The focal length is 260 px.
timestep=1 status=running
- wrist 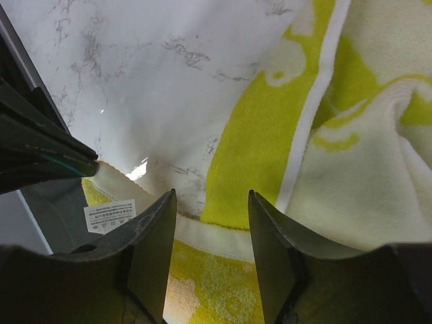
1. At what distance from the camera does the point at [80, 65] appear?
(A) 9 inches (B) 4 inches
A
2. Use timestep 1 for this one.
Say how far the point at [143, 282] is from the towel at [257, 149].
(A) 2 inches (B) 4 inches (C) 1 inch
B
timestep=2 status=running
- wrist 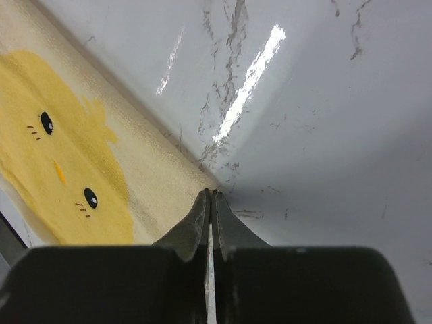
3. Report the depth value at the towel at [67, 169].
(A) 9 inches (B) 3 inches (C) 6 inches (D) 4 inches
A
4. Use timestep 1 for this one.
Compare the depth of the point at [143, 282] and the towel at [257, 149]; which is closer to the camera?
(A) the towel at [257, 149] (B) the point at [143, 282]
B
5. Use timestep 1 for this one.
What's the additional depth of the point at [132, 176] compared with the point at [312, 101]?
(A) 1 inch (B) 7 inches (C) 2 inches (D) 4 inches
D
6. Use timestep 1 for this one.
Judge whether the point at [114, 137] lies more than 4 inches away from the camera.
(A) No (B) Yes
B
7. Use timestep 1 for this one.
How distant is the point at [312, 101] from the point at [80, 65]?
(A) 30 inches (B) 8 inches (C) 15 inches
B
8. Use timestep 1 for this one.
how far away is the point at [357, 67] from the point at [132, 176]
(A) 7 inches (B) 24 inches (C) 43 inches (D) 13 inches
A
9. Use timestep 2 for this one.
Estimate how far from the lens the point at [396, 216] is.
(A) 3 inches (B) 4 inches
B
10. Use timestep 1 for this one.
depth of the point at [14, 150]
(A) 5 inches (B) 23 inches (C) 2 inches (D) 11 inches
A
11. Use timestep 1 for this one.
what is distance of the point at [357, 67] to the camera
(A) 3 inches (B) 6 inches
B
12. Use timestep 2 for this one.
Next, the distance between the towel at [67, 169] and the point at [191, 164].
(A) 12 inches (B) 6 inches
B
